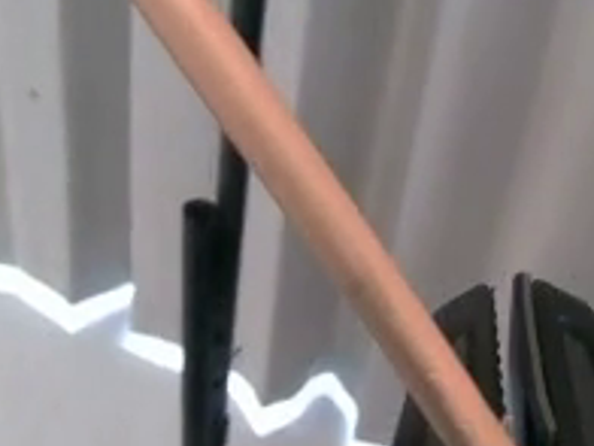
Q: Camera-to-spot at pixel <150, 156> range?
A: In camera coordinates, the spot at pixel <150, 156> has a depth of 1.38 metres.
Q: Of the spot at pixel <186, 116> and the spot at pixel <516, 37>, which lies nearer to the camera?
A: Comparing the spot at pixel <186, 116> and the spot at pixel <516, 37>, the smaller distance from the camera belongs to the spot at pixel <516, 37>.
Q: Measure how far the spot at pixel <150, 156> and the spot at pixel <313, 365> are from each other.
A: The distance of the spot at pixel <150, 156> from the spot at pixel <313, 365> is about 0.38 metres.
